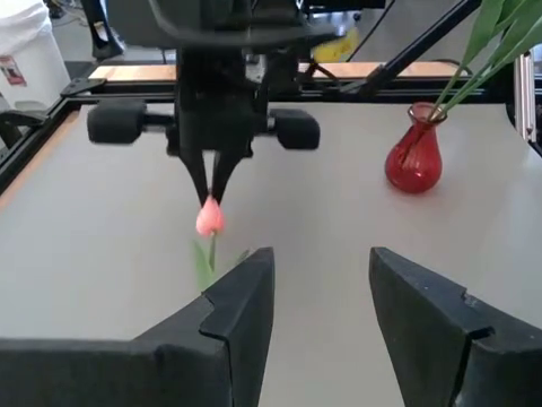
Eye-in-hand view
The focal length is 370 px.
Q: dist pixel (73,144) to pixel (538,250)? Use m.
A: 0.611 m
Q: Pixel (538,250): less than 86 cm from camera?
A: Yes
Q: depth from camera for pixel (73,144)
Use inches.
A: 21.6 in
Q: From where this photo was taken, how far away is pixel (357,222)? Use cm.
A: 40.6 cm
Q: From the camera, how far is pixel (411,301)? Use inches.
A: 3.0 in
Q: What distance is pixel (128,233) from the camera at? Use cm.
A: 41.4 cm
